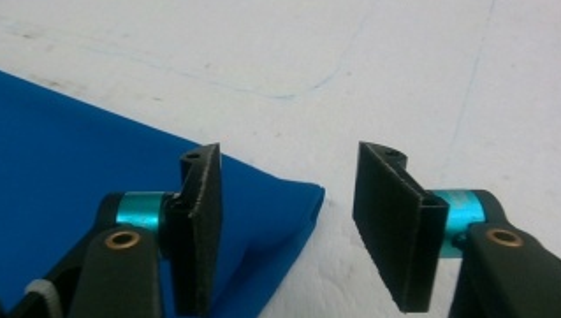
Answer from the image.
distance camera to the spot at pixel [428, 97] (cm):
21.4
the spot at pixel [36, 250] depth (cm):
15.8
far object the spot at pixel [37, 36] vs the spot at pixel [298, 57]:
spot at pixel [37, 36]
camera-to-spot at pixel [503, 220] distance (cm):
8.3
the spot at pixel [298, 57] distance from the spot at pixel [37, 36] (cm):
20.0
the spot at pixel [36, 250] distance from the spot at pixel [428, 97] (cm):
20.8
